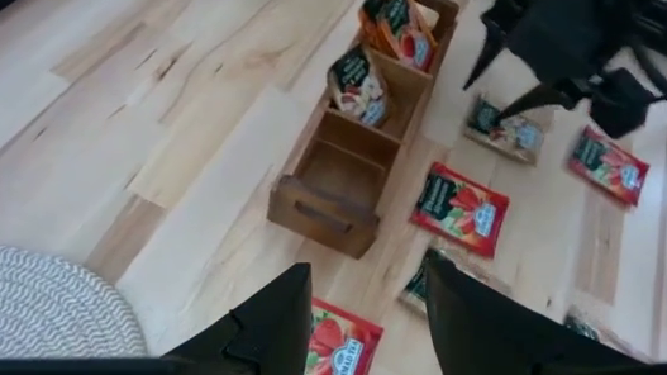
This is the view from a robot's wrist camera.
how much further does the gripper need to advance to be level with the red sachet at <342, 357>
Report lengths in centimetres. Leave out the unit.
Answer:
13.2
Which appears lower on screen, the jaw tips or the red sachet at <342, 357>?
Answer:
The red sachet at <342, 357>
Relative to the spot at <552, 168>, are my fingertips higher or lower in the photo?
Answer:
Lower
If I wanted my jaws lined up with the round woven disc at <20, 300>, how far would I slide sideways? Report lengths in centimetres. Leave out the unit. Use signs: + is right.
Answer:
-20.5
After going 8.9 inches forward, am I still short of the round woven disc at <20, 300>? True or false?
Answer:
False
